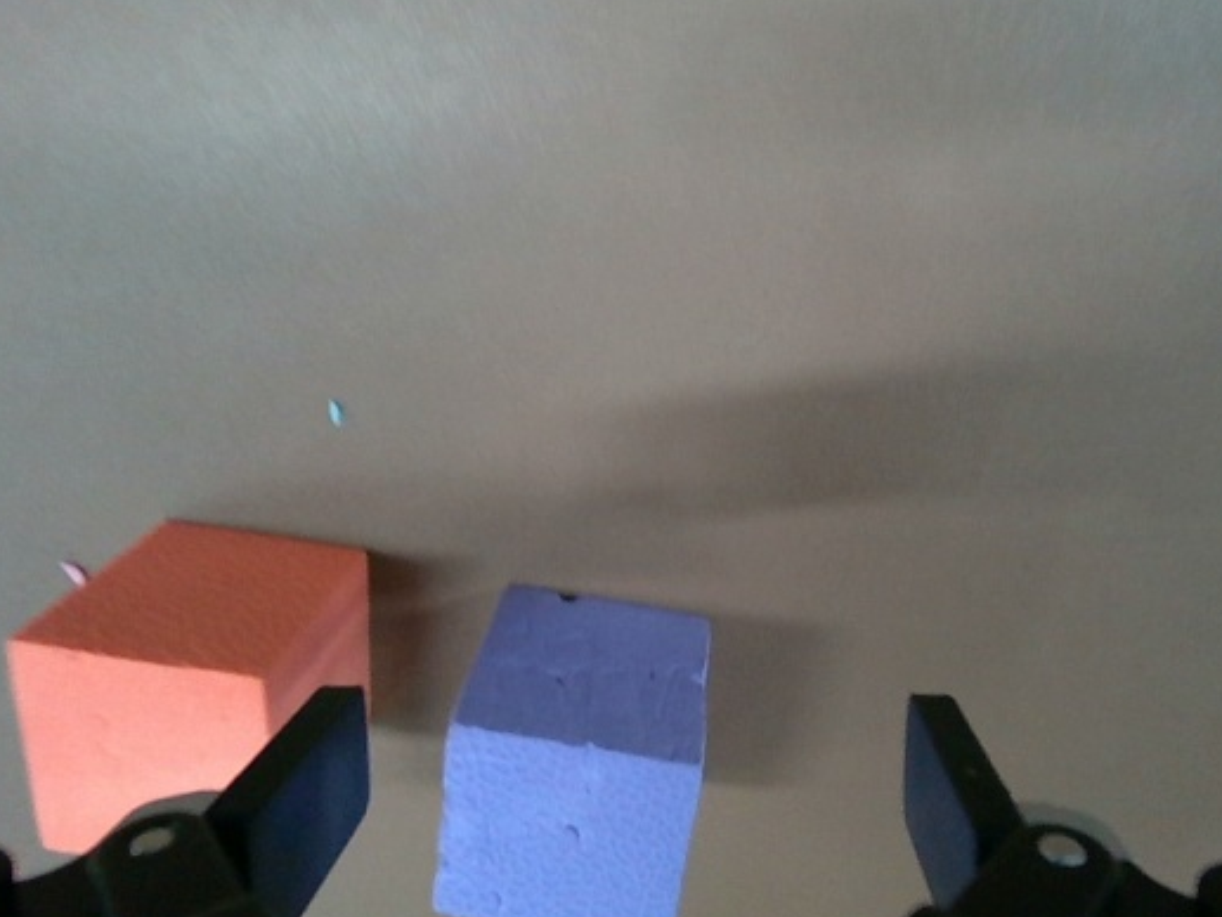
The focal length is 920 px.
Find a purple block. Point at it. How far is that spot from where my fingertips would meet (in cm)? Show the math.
Where the fingertips would meet: at (637, 739), depth ≈ 16.4 cm
Purple block: at (575, 738), depth ≈ 21.0 cm
Forward = object depth - fingertip depth = 21.0 - 16.4 = 4.6 cm
Right of the fingertips ≈ -1.7 cm
Down from the fingertips ≈ 1.7 cm
Distance = √(forward² + right² + down²) = √(4.6² + (-1.7)² + 1.7²) = 5.2 cm
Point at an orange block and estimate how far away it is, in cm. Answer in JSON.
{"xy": [154, 679], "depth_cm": 20.8}
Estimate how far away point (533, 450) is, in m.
0.247
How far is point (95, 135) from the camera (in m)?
0.225
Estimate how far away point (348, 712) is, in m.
0.143
